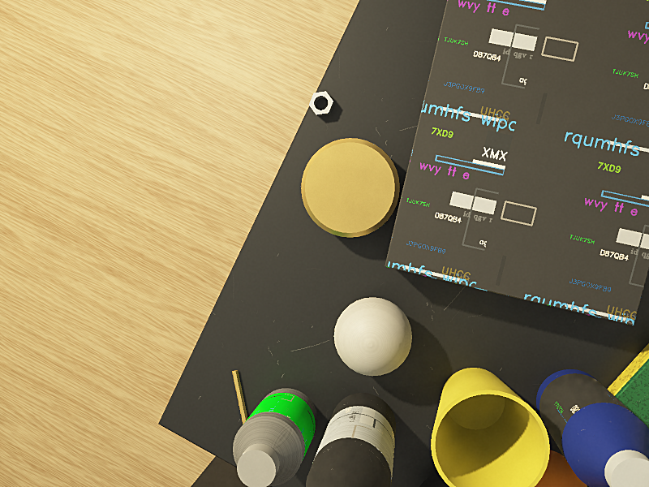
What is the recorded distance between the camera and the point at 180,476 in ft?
5.12

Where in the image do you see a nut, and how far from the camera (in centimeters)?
(321, 96), 55.6 centimeters

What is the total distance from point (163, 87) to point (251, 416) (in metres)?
1.18

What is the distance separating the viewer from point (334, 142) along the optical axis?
53.2 centimetres

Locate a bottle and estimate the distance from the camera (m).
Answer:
(594, 430), 0.424 m

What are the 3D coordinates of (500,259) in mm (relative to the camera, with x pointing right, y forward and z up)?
(141, 498, -13)

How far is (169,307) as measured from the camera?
1.54m

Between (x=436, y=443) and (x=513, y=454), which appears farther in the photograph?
(x=513, y=454)

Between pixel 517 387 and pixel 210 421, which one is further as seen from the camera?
pixel 210 421

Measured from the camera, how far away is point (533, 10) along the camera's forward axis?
485 mm

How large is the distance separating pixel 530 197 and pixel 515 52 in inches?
4.51

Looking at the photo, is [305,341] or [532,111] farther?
[305,341]

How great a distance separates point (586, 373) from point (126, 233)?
1249 millimetres

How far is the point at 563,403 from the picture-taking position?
0.48 metres

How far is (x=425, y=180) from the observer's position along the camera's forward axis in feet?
1.65

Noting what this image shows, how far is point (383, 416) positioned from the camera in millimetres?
529

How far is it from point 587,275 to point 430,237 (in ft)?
0.41

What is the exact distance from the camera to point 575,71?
483 mm

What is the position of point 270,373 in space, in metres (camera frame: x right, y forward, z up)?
(-0.051, 0.584, -0.122)

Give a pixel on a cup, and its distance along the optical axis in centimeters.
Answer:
(487,434), 54.2 centimeters
